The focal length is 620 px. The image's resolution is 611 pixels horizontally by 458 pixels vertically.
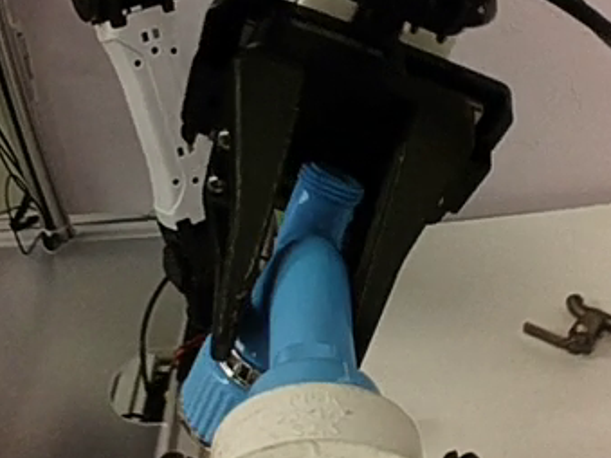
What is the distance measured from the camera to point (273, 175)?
15.8cm

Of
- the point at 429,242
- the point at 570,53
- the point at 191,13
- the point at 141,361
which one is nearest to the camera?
the point at 191,13

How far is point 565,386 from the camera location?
21.80 inches

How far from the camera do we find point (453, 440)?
1.733 feet

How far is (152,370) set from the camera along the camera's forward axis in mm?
625

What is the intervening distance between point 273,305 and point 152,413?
0.49 m

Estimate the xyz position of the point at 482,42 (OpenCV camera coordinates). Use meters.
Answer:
(0.203, -0.214, 0.674)

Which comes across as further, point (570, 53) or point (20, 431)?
point (570, 53)

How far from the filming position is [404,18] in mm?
149

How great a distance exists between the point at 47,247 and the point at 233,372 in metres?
0.74

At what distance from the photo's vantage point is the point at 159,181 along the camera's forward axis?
1.792ft

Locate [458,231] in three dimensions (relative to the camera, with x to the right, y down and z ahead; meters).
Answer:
(0.195, 0.005, 0.776)

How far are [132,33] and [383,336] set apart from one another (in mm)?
390

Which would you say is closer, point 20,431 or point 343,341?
point 343,341

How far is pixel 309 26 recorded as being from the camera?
0.576 feet

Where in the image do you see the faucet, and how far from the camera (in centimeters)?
(301,303), 13.6 centimeters

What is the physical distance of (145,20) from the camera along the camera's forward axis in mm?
481

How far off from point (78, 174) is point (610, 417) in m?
0.69
